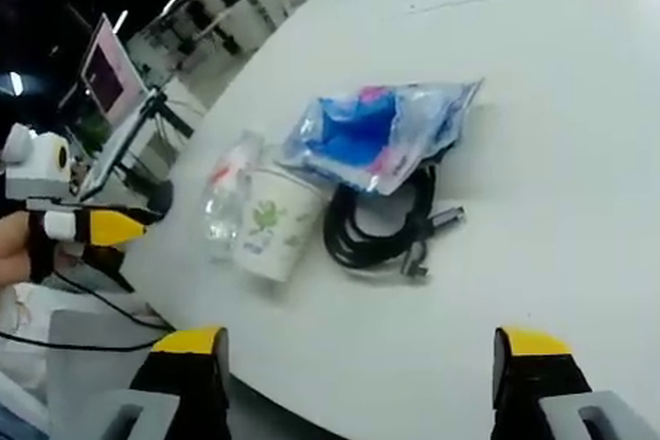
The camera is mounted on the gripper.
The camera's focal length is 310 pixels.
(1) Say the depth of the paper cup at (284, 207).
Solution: Close to 23.5 cm.
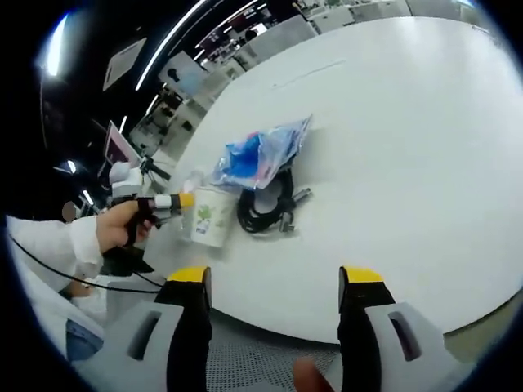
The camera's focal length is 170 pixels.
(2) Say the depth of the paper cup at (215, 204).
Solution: Close to 23.9 cm.
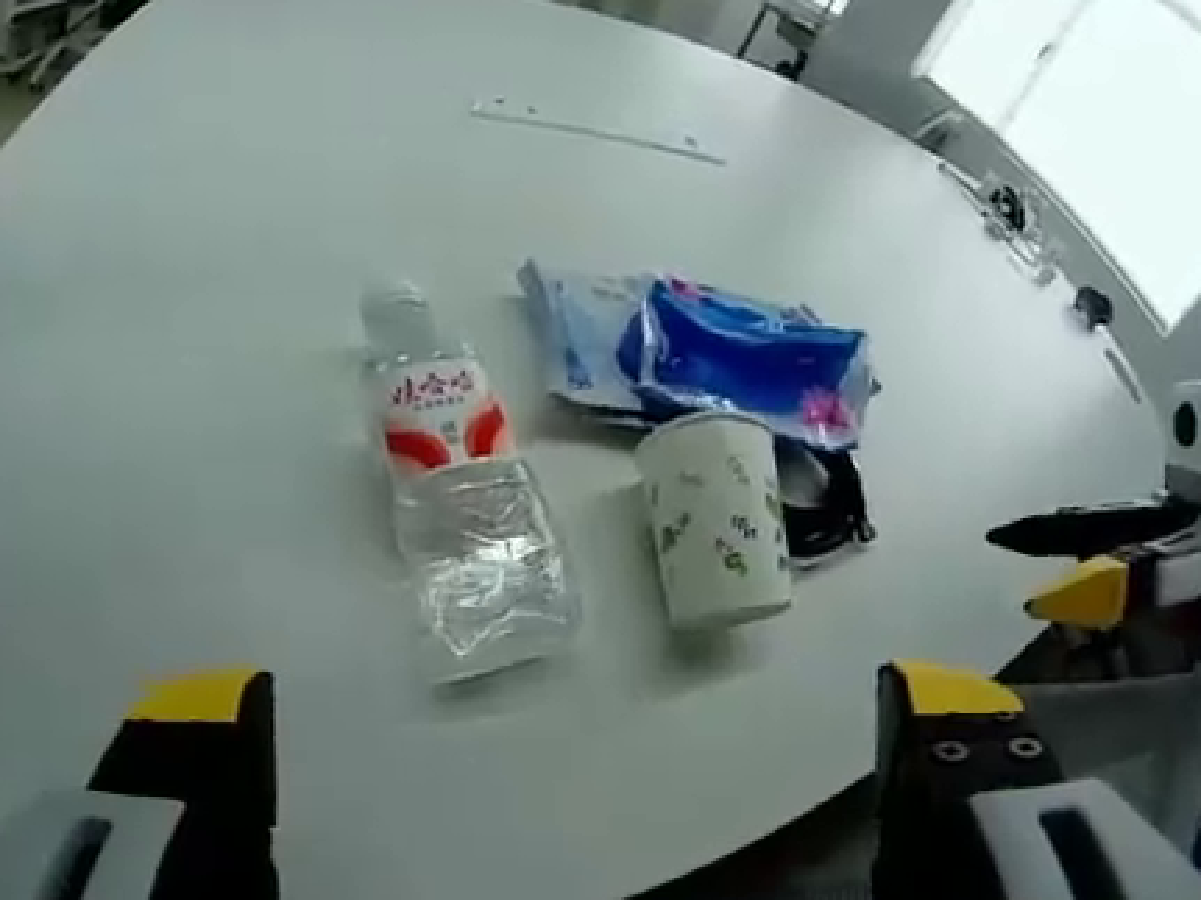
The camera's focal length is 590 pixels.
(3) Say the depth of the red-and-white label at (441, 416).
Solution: Close to 20.9 cm.
